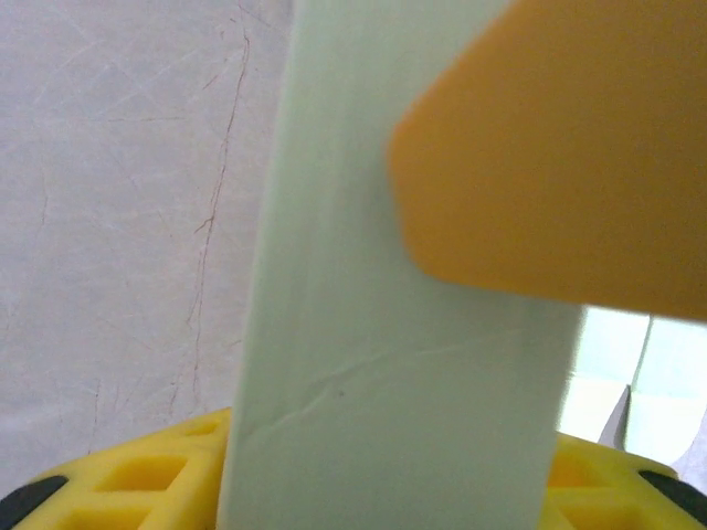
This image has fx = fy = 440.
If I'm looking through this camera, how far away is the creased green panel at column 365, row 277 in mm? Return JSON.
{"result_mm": 49}

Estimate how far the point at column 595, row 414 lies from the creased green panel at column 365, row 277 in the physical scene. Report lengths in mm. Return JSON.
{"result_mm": 177}

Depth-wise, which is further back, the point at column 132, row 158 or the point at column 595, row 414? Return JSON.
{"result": "point at column 595, row 414"}

